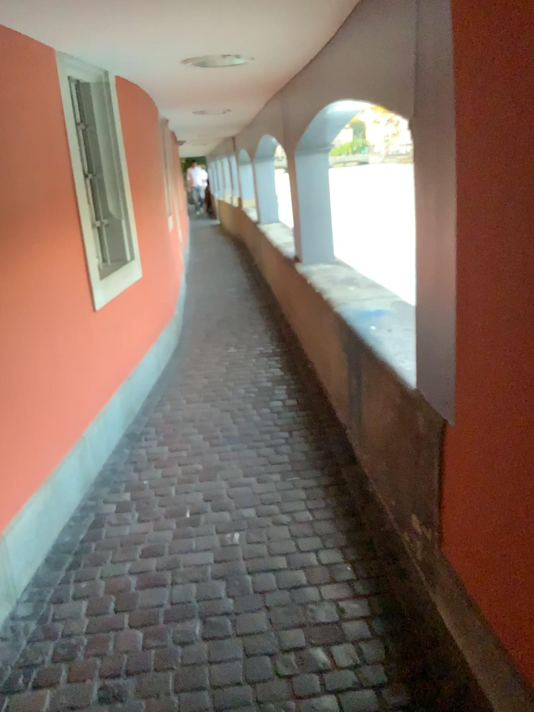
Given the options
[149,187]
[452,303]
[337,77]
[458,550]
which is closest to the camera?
[452,303]

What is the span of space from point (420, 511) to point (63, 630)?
4.07ft

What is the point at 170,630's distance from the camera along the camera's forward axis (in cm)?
205

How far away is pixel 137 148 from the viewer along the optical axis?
4309 millimetres

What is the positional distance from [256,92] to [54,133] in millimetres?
2233

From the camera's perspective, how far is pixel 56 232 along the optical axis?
2.81 meters

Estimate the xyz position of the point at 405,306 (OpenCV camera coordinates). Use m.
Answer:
(0.72, -0.26, 3.32)

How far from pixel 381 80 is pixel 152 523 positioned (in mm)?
1940

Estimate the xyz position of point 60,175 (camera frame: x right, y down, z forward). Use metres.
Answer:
(-0.94, -0.82, 2.87)

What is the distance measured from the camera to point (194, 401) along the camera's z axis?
13.1ft

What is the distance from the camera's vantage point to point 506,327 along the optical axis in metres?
1.41

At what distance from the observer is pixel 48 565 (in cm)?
245

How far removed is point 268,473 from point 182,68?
2.32 metres

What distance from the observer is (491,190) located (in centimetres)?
139

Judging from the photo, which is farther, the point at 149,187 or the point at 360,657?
the point at 149,187

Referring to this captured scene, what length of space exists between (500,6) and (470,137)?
28 cm

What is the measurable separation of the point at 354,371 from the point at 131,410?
149 cm

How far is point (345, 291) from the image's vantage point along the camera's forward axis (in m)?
3.77

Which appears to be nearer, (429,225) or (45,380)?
(429,225)

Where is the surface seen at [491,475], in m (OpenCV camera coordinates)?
(0.54, 0.29, 1.56)

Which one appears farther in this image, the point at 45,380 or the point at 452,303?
the point at 45,380

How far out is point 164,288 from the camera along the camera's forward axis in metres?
4.93

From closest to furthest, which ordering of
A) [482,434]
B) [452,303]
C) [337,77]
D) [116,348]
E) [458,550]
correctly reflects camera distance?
1. [482,434]
2. [452,303]
3. [458,550]
4. [337,77]
5. [116,348]
